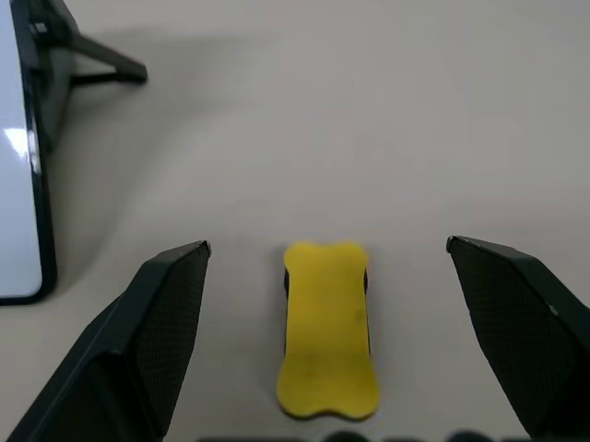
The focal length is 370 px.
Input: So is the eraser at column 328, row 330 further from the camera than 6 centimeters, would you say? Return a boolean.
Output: true
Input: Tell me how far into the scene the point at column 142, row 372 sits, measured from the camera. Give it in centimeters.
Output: 6.1 centimeters
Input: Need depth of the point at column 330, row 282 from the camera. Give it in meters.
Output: 0.141 meters
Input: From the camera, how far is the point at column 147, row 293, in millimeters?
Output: 67 millimeters
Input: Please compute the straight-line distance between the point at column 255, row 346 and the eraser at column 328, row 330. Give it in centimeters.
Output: 3.0 centimeters
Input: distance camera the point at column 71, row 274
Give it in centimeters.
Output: 15.5 centimeters
